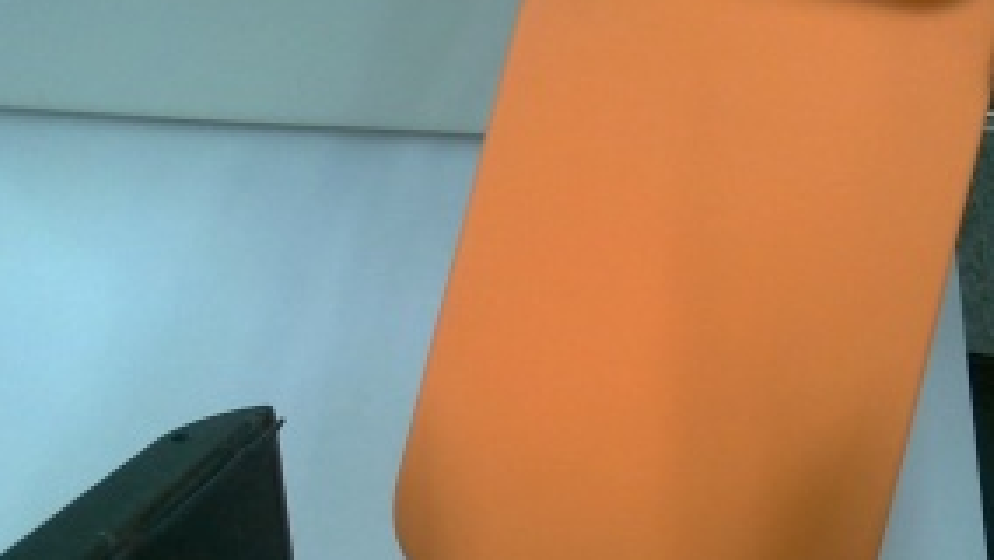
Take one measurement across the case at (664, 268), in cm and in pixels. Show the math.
Actual span ≈ 7.1 cm
Edge pixels: (467, 219), (932, 335)
Span in pixels = sqrt((932 - 467)^2 + (335 - 219)^2) = 479 px
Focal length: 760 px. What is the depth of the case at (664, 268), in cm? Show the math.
Depth = focal length * actual span / span in pixels = 760 * 7.1 / 479 = 11.3 cm
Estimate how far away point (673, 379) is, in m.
0.109
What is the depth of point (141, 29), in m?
0.241
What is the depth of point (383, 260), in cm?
24.6
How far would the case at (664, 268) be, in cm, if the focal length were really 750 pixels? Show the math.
Depth = focal length * actual span / span in pixels = 750 * 7.1 / 479 = 11.1 cm
